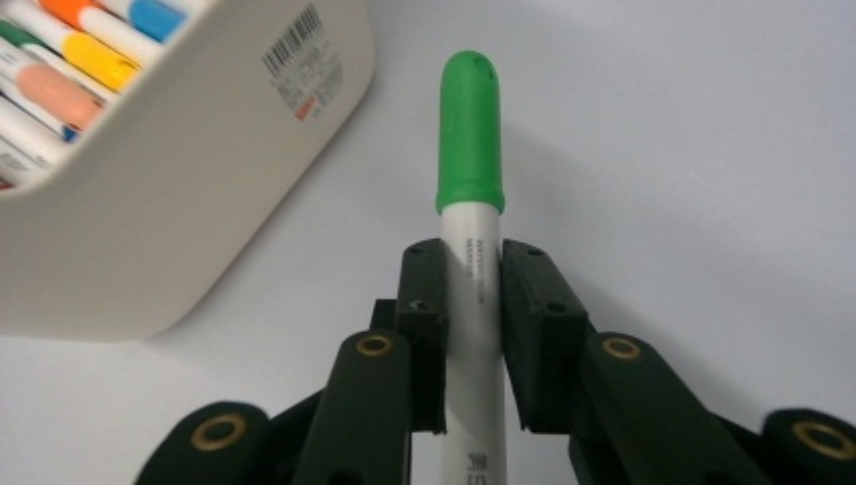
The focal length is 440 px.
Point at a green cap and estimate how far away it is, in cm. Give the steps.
Location: (471, 166)
Endpoints: (441, 131), (499, 131)
Size in the image = 499 - 441 = 58 px
True size ≈ 1.5 cm
Distance = focal length × true size / size in the image = 440 × 1.5 / 58 = 11.4 cm
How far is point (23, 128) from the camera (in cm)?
19.7
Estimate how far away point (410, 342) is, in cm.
7.4
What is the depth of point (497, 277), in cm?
9.5
